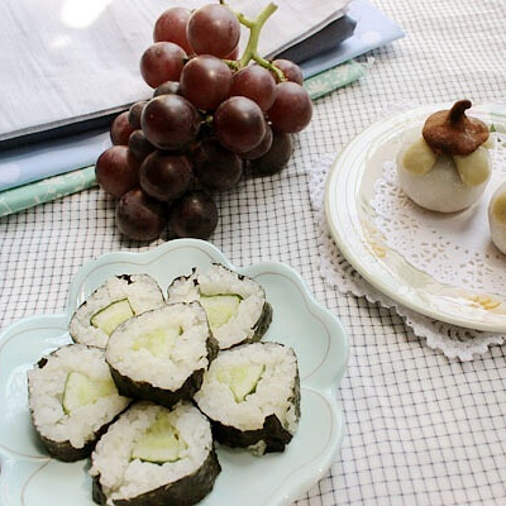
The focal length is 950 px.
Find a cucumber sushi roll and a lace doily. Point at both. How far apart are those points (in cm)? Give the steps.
Cucumber sushi roll: at (72, 400), depth ≈ 39.6 cm
Lace doily: at (458, 334), depth ≈ 46.8 cm
Offset in the image plane ≈ 17.3 cm
Depth offset = 46.8 - 39.6 = 7.2 cm
Straight-line distance = √(offset in the image plane² + depth offset²) = √(17.3² + 7.2²) = 18.7 cm
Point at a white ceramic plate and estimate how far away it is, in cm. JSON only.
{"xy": [472, 304], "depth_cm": 46.5}
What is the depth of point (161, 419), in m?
0.394
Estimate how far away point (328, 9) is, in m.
0.590
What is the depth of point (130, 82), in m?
0.561
